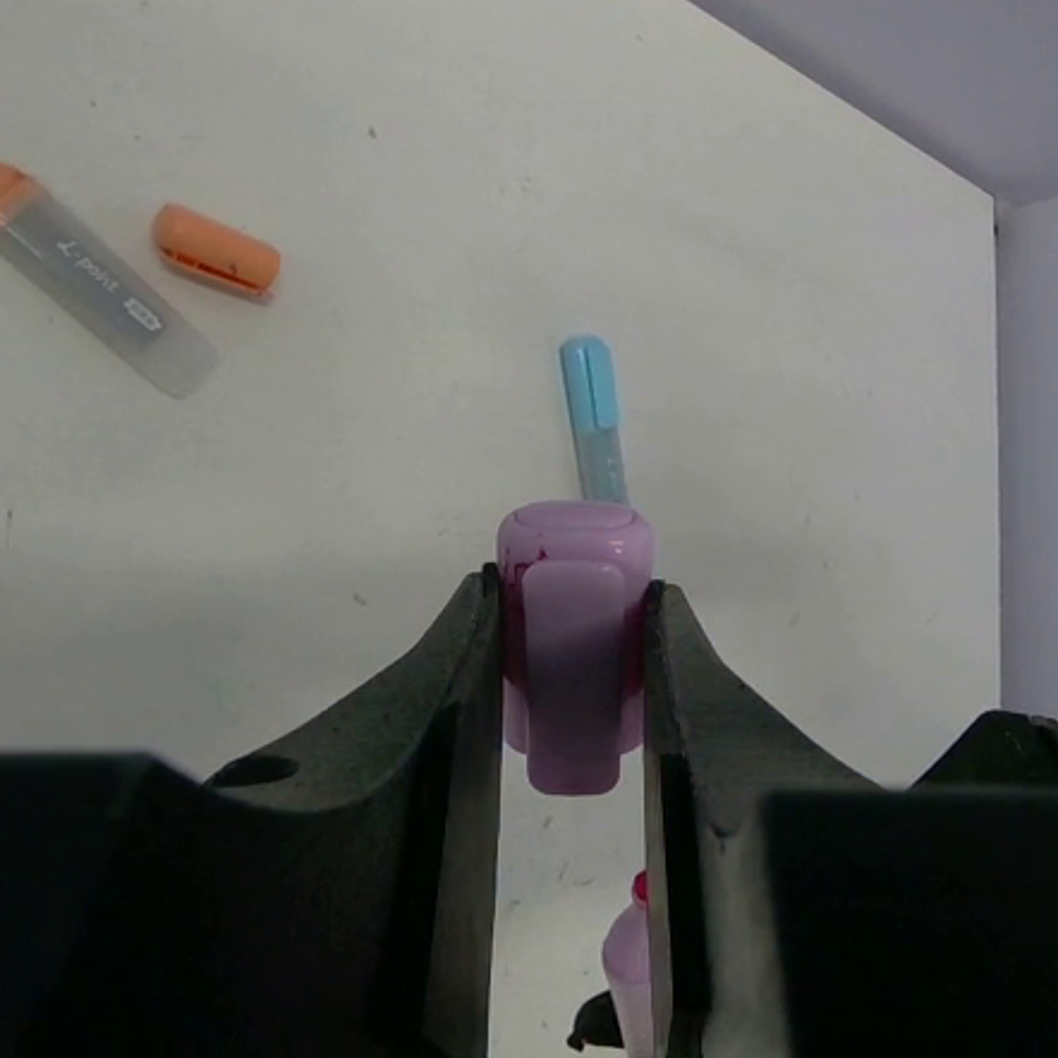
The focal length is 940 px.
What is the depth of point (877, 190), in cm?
67.8
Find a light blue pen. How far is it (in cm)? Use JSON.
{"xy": [585, 353], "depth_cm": 45.3}
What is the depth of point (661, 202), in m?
0.515
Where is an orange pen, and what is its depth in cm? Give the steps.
Location: (5, 202)
Endpoints: (39, 284), (88, 228)
Apparent size = sqrt((88 - 39)**2 + (284 - 228)**2) = 74 px
Physical size ~ 2.4 cm
Distance = focal length * physical size / apparent size = 940 * 2.4 / 74 = 30.5 cm
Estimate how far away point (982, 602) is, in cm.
77.6
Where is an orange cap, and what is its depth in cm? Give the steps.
Location: (207, 250)
Endpoints: (201, 281), (225, 227)
Apparent size = sqrt((225 - 201)**2 + (281 - 227)**2) = 59 px
Physical size ~ 2.1 cm
Distance = focal length * physical size / apparent size = 940 * 2.1 / 59 = 33.5 cm
